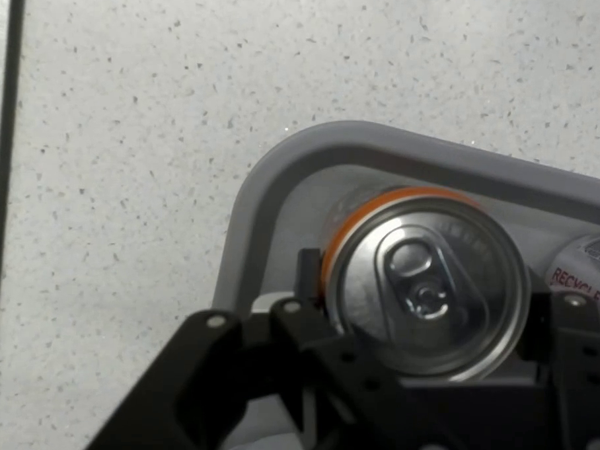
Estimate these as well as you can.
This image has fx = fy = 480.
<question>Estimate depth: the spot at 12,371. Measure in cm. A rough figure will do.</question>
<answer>~26 cm</answer>
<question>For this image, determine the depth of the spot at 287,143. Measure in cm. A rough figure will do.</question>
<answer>~23 cm</answer>
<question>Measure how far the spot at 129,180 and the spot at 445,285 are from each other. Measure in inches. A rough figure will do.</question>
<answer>~7 in</answer>
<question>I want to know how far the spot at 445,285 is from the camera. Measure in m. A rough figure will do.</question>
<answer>~0.13 m</answer>
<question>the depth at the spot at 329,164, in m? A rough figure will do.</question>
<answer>~0.23 m</answer>
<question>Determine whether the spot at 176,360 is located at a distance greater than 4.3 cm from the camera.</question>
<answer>yes</answer>
